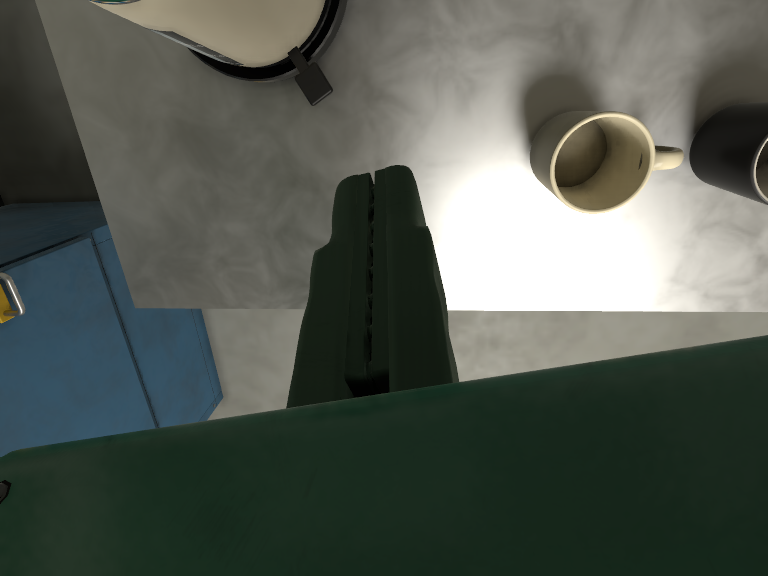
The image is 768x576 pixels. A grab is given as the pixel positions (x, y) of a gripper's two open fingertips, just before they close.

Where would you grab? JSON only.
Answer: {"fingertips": [[545, 193], [592, 105]]}

